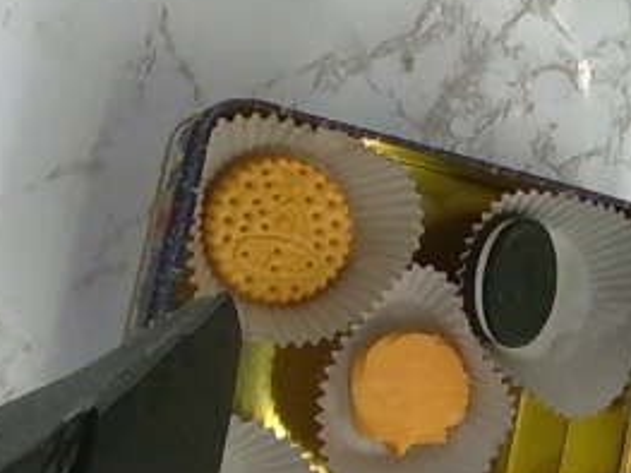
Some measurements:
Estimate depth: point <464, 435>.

Roughly 32.0 cm from the viewpoint.

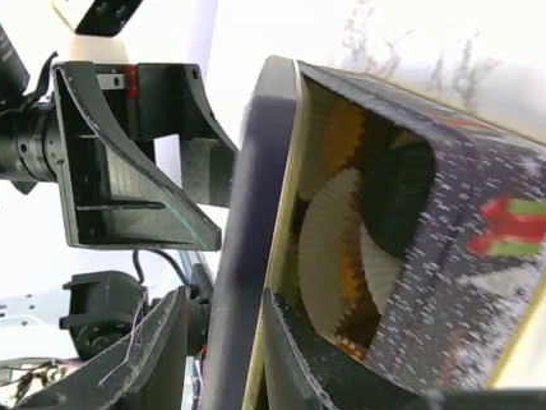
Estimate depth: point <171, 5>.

Roughly 71.2 cm from the viewpoint.

